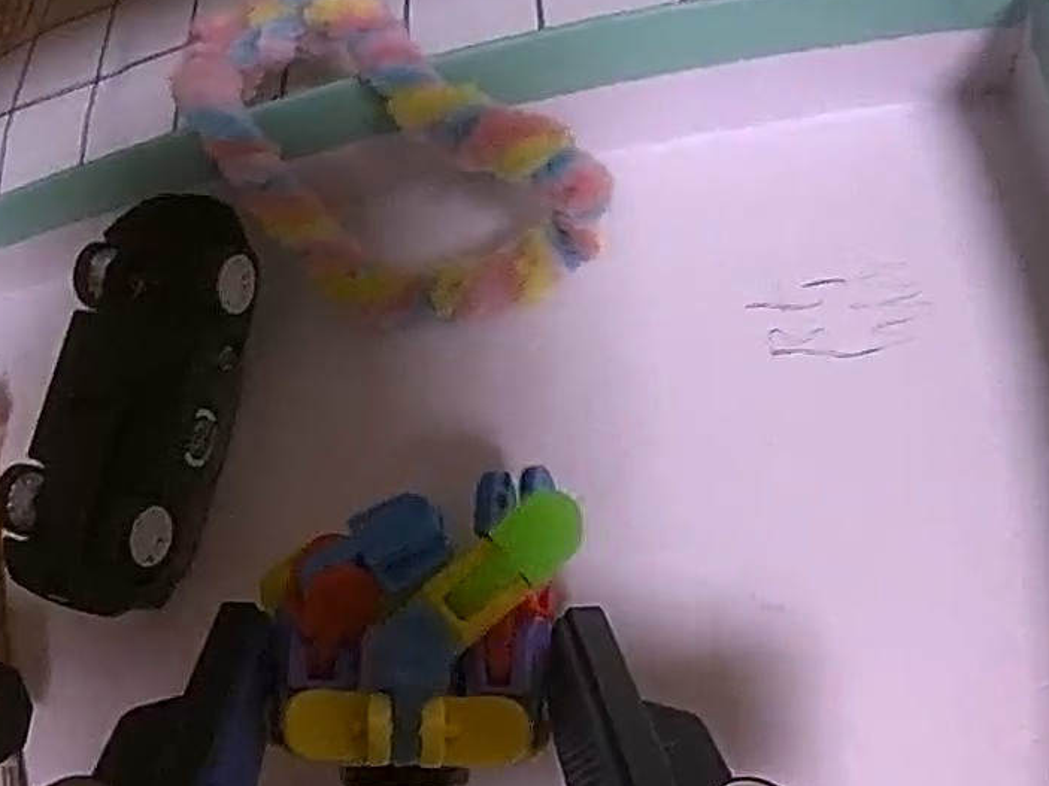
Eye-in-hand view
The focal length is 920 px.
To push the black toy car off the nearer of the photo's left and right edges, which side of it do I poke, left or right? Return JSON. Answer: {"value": "right"}
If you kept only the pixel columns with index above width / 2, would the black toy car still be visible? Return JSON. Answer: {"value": "no"}
